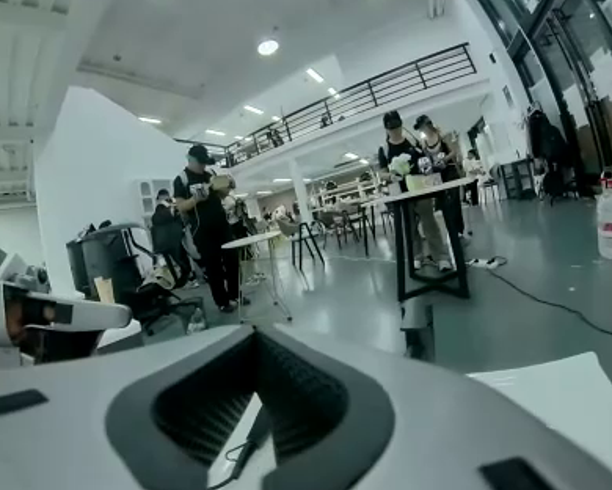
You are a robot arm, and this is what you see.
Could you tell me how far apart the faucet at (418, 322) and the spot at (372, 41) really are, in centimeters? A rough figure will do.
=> Roughly 746 centimeters.
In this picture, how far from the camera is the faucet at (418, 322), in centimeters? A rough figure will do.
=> Estimated at 27 centimeters.
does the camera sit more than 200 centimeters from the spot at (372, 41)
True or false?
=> True
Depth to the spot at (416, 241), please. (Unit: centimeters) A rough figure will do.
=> Looks like 243 centimeters.
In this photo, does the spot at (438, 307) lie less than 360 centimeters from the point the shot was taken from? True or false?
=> True
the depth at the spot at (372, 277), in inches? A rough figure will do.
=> Roughly 95 inches from the viewpoint.
